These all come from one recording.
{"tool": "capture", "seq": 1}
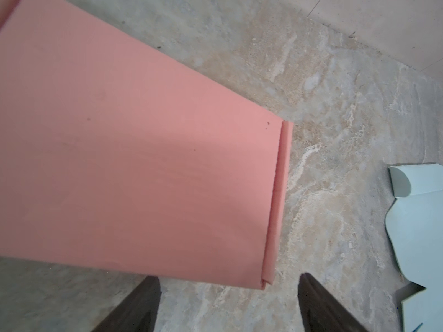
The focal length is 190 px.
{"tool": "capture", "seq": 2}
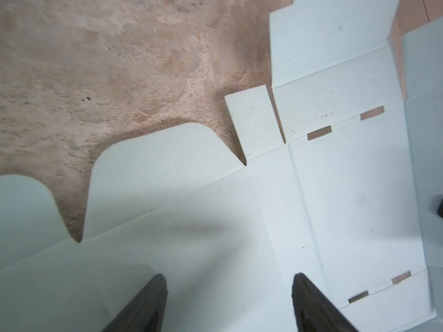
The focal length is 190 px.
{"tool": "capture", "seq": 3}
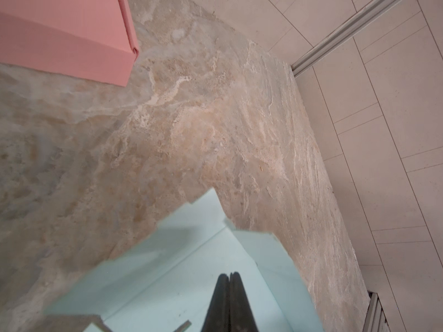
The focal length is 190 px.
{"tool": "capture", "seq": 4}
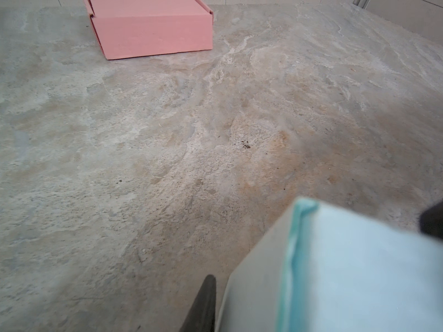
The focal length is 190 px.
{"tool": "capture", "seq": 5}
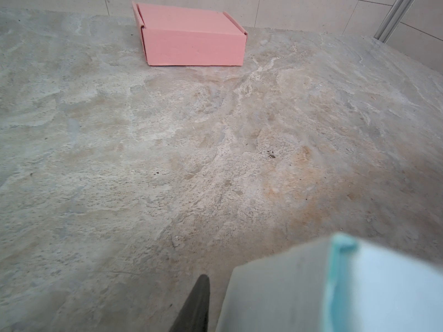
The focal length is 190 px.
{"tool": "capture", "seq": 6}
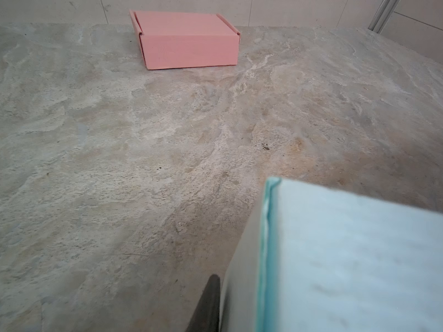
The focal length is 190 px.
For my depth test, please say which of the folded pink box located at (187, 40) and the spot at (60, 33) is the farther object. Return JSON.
{"result": "spot at (60, 33)"}
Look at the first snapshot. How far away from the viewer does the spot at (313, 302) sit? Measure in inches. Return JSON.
{"result_in": 2.8}
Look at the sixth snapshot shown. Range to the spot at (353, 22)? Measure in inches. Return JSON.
{"result_in": 23.9}
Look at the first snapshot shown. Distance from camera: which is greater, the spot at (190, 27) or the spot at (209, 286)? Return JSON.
{"result": "spot at (190, 27)"}
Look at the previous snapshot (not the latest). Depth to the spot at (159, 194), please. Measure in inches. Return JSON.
{"result_in": 5.9}
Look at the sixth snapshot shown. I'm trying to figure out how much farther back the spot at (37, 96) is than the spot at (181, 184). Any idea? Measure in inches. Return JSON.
{"result_in": 2.4}
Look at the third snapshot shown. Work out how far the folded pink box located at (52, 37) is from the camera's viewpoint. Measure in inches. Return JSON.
{"result_in": 5.9}
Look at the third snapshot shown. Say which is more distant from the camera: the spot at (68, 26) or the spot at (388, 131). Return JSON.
{"result": "spot at (388, 131)"}
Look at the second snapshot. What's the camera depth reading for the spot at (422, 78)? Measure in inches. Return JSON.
{"result_in": 5.3}
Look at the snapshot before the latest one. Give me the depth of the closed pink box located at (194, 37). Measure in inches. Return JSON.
{"result_in": 10.7}
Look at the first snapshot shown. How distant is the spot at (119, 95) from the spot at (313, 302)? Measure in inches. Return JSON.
{"result_in": 5.3}
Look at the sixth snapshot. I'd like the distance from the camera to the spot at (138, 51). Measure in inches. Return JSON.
{"result_in": 12.9}
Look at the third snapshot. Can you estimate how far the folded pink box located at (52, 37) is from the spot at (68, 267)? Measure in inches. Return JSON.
{"result_in": 6.3}
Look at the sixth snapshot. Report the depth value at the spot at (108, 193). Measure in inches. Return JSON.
{"result_in": 6.2}
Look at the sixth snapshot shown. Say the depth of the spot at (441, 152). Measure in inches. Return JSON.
{"result_in": 9.2}
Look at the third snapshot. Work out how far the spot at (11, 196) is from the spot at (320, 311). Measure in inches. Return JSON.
{"result_in": 17.5}
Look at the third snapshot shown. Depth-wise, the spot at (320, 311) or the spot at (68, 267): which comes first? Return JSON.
{"result": "spot at (68, 267)"}
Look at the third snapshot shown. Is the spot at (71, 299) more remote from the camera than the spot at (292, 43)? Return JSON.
{"result": false}
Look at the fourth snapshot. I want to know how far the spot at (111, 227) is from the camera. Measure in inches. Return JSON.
{"result_in": 5.1}
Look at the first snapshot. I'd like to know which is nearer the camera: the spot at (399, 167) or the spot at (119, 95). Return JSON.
{"result": "spot at (119, 95)"}
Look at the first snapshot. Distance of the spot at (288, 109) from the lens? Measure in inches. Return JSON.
{"result_in": 7.6}
